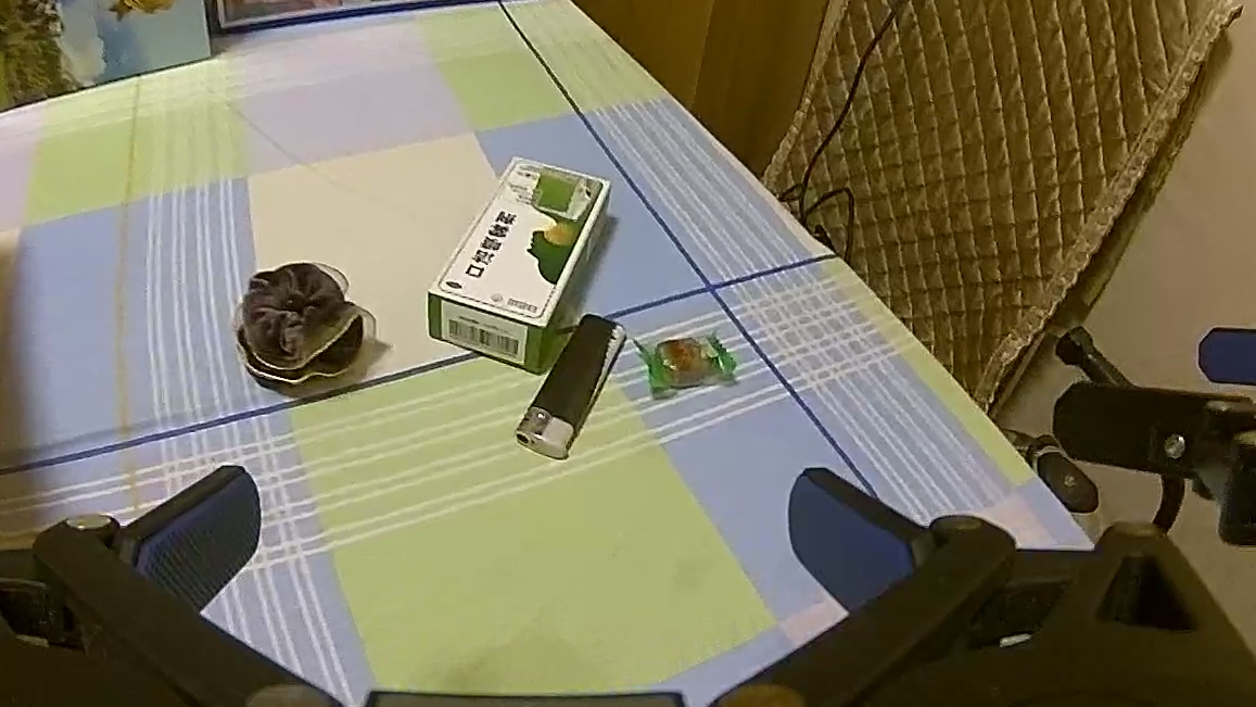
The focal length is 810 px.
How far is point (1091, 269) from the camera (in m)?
0.700
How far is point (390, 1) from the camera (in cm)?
62.6
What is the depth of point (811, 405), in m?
0.366
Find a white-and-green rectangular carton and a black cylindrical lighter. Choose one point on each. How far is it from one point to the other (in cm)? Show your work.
White-and-green rectangular carton: at (502, 287), depth ≈ 36.7 cm
Black cylindrical lighter: at (561, 404), depth ≈ 35.2 cm
Gap in the image plane ≈ 5.8 cm
Depth gap = 36.7 − 35.2 = 1.5 cm
Straight-line distance = √(gap in the image plane² + depth gap²) = √(5.8² + 1.5²) = 6.0 cm
